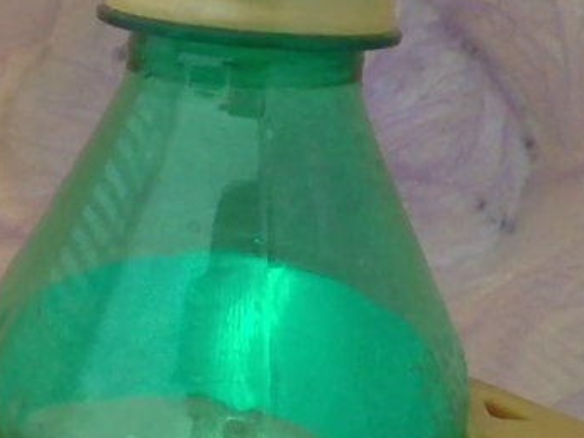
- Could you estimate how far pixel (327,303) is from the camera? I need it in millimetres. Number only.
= 68
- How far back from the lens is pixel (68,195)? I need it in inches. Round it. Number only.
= 3
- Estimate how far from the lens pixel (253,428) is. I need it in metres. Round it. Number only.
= 0.06
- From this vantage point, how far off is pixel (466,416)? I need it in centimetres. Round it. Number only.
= 8
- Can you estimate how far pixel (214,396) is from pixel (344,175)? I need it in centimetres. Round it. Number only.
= 3
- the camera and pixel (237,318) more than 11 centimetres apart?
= No.
